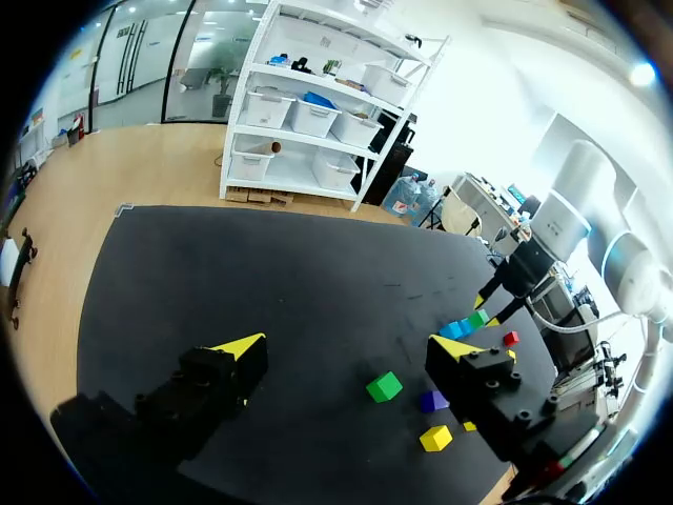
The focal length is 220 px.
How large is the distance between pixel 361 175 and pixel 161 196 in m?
1.642

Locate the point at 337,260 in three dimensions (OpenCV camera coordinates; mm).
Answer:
(-17, 6, 401)

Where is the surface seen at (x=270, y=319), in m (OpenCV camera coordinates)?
(-0.101, 0.083, 0.277)

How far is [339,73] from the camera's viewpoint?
1.153 meters

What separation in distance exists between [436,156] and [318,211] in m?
1.788

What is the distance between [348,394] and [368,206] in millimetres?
1947

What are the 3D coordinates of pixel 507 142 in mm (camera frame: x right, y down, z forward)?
(2409, -1716, 2328)

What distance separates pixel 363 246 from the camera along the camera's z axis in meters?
0.459

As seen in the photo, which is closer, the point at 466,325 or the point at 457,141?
the point at 466,325

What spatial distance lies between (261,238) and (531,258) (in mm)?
452

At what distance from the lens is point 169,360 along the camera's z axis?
17.6cm

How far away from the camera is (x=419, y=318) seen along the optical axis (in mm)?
389

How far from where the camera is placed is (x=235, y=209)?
37.4cm

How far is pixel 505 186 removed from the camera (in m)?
2.741

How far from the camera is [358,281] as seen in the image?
0.389 m

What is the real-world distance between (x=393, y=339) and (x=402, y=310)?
2.56 inches

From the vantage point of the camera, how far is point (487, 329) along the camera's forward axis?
450 mm

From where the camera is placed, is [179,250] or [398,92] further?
[398,92]

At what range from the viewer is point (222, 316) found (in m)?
0.248

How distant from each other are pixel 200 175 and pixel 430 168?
256.8 centimetres

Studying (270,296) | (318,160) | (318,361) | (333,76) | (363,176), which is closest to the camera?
(318,361)

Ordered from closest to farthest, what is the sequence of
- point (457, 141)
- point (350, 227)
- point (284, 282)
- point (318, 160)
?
point (284, 282) → point (350, 227) → point (318, 160) → point (457, 141)

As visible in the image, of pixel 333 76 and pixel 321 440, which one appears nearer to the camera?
pixel 321 440
